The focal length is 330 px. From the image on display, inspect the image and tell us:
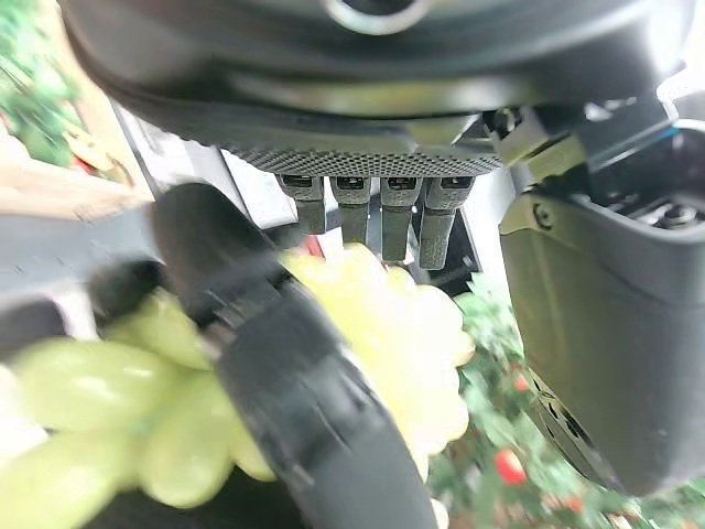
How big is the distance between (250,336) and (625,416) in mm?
78

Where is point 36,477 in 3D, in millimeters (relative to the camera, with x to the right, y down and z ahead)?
(-74, 44, 72)

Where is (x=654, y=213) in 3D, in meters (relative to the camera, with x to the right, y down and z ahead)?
(0.044, -0.010, 0.052)

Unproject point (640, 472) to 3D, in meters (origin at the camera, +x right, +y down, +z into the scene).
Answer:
(0.058, 0.042, 0.072)

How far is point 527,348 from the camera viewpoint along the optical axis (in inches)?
3.47

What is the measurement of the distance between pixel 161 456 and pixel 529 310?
9.5 centimetres

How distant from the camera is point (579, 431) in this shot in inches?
3.22

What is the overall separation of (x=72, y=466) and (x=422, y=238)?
15.2cm

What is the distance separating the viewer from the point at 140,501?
0.08m

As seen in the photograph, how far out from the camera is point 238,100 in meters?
0.05

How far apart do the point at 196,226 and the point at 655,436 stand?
0.11m

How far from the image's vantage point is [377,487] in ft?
0.23

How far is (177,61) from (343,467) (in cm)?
7.3

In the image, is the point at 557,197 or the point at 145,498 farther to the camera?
the point at 145,498

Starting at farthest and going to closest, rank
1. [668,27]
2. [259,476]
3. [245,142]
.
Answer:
[259,476] > [245,142] > [668,27]

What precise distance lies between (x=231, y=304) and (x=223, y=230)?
1.8 centimetres

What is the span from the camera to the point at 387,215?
0.525 feet

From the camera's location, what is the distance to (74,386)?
0.08 meters

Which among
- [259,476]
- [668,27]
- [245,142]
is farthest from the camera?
[259,476]

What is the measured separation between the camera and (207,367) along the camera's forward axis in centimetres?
8.8

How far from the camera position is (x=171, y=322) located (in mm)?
90

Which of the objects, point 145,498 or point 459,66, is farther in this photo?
point 145,498

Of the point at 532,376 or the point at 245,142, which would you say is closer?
the point at 245,142
